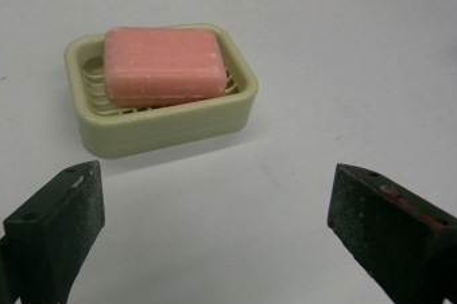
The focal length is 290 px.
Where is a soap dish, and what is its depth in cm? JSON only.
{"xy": [123, 131], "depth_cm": 17.6}
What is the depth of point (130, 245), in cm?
16.6
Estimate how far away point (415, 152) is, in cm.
22.8
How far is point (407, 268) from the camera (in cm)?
6.7
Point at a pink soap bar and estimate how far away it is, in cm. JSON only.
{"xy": [165, 67], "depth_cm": 18.0}
